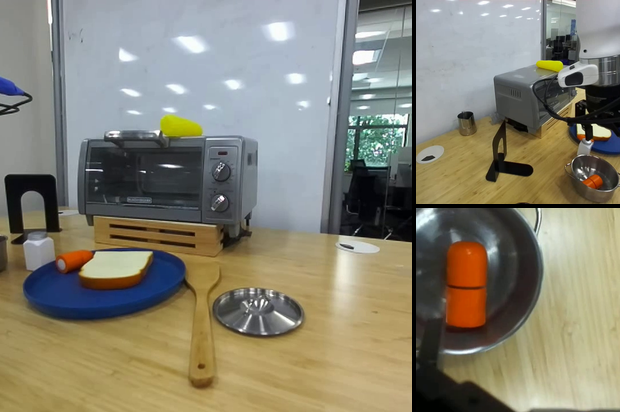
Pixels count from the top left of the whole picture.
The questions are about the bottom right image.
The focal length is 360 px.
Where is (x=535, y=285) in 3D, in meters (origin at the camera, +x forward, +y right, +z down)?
(0.269, 0.012, -0.018)

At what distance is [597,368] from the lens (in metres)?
0.36

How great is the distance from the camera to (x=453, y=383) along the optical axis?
3.89 inches

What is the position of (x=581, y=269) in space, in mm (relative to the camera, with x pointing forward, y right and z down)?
(333, 57, -37)

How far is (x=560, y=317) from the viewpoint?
340 millimetres

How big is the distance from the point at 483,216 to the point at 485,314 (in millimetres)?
82

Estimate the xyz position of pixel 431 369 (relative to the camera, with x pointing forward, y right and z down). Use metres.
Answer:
(0.113, -0.028, 0.019)

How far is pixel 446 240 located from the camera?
294mm

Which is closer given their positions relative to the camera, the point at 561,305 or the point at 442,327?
the point at 442,327

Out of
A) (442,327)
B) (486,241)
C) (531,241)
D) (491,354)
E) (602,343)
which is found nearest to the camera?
(442,327)

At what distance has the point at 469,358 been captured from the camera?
328mm

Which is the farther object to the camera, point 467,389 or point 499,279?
point 499,279

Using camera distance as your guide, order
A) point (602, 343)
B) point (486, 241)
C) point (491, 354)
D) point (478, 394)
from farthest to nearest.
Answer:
point (602, 343) > point (491, 354) > point (486, 241) > point (478, 394)

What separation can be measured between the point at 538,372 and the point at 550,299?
72 millimetres

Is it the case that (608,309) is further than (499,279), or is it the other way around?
(608,309)

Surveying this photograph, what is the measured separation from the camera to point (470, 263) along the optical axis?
273mm

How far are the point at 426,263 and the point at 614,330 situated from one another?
189 mm

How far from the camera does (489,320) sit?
11.84 inches

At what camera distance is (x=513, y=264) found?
0.31 metres

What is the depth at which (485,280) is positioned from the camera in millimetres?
284

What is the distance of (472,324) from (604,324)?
13.6 centimetres

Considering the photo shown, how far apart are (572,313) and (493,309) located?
7.9cm

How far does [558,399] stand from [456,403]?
11.15 inches
